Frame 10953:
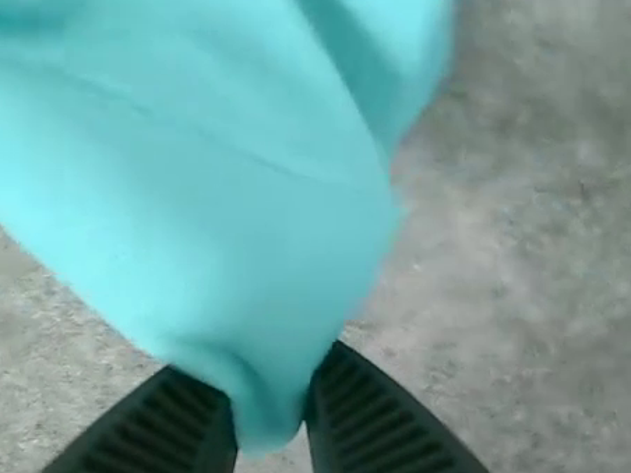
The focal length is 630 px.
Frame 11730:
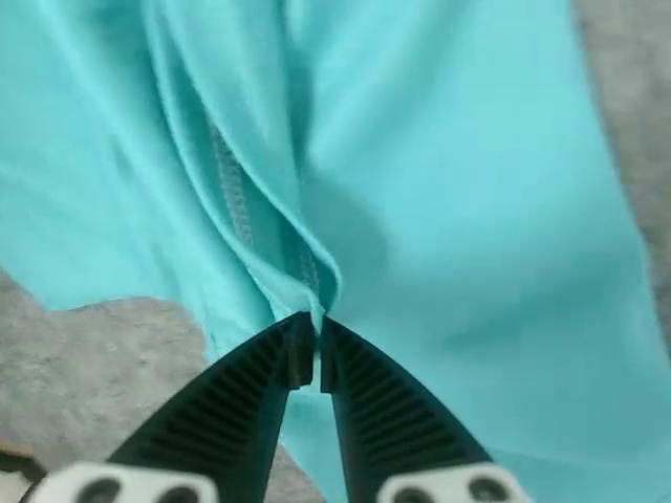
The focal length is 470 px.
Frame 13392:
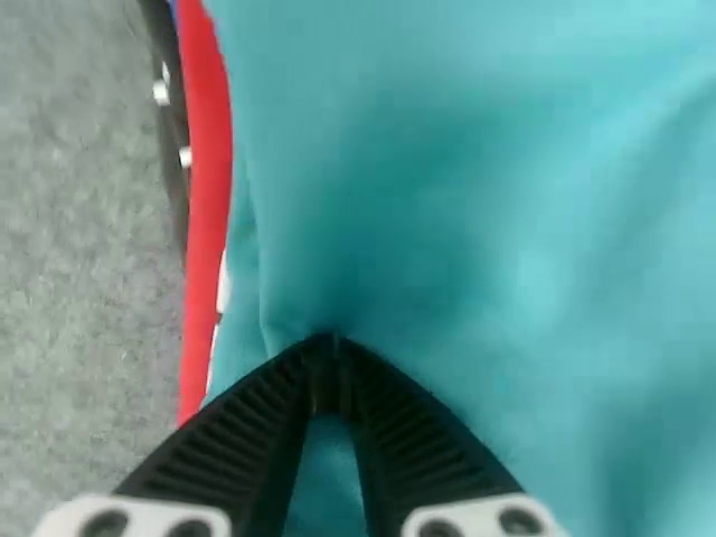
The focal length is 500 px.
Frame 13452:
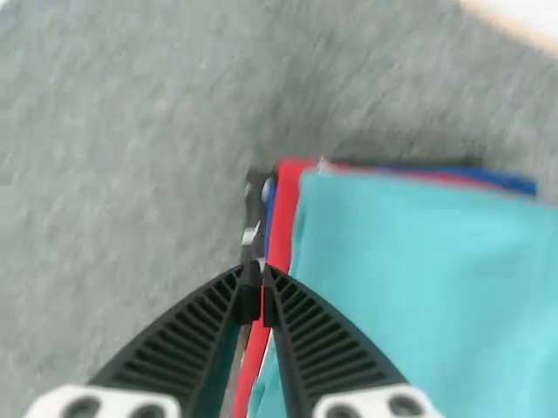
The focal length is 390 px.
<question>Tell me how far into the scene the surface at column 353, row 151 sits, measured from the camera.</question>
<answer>~27cm.</answer>
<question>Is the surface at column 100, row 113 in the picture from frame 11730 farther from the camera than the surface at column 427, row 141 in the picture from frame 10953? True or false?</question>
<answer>False.</answer>
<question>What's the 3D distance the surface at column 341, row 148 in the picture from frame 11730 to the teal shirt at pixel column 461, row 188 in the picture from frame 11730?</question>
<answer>~4cm.</answer>
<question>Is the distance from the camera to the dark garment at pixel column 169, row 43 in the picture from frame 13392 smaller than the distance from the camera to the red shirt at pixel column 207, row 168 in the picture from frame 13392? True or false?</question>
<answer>False.</answer>
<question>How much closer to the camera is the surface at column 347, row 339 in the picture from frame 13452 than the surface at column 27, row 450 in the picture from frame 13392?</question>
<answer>11cm.</answer>
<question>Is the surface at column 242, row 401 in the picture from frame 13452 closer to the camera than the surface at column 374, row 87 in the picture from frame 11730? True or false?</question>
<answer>False.</answer>
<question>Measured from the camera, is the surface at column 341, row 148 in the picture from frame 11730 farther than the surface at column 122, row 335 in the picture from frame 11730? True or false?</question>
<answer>False.</answer>
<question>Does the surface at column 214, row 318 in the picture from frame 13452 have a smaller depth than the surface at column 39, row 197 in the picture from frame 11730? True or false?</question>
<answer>True.</answer>
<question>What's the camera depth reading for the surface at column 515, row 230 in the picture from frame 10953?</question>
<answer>~23cm.</answer>
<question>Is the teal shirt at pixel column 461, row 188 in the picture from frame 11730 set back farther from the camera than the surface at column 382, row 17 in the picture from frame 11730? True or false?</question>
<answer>True.</answer>
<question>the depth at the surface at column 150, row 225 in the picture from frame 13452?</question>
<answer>~27cm.</answer>
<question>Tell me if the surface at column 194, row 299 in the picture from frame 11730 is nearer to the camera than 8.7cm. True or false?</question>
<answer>False.</answer>
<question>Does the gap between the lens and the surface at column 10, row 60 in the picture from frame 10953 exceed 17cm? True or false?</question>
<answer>False.</answer>
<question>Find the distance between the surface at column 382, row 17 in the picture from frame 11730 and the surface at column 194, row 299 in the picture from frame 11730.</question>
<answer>~11cm.</answer>
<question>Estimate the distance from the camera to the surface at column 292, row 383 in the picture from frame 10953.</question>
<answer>~12cm.</answer>
